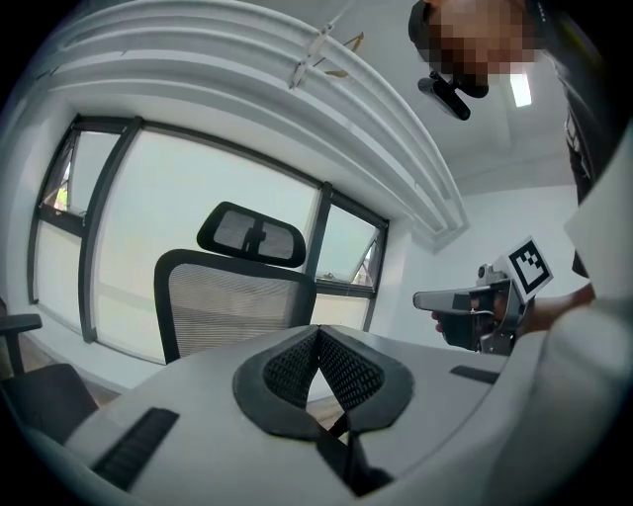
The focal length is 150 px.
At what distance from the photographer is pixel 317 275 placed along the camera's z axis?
4.382 ft

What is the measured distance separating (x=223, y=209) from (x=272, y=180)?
835 millimetres

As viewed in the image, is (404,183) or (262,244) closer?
(262,244)

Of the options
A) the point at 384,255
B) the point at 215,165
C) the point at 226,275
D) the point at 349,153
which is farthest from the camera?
the point at 384,255

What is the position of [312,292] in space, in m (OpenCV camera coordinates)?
(-0.023, 0.164, 0.596)

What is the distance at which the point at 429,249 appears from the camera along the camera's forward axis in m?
1.918

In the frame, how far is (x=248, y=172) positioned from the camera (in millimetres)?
998

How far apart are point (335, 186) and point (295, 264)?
1.014 metres

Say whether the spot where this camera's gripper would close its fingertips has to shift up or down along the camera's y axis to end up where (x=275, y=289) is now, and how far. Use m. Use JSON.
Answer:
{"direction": "down", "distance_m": 0.077}

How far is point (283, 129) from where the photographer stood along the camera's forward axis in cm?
78.5

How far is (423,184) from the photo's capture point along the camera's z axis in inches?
47.14

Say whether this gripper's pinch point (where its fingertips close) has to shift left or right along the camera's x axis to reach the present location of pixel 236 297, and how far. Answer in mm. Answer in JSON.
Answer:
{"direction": "left", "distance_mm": 249}

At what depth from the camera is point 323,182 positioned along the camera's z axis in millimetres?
1263

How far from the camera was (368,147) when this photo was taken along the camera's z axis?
1010mm

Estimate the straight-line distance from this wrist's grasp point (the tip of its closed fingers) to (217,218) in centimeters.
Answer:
42.8

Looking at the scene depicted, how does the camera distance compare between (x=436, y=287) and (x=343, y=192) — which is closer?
(x=343, y=192)

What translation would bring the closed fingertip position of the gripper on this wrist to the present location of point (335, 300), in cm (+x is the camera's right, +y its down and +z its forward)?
(16.8, 42.4, 129.5)

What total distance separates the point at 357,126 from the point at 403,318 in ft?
6.256

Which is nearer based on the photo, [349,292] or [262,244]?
[262,244]

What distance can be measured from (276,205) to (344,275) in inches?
37.41

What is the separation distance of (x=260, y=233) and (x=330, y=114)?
37.11 inches

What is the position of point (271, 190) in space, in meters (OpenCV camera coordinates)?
(-0.363, -0.488, 1.098)

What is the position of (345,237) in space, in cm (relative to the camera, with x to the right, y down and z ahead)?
(28.8, -14.8, 151.3)

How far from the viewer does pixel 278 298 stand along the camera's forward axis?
1.637 feet

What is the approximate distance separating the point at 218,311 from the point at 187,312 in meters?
0.083

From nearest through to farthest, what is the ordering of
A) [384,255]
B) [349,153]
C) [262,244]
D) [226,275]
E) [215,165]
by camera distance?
[226,275] → [262,244] → [215,165] → [349,153] → [384,255]

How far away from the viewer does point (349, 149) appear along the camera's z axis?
106.4 cm
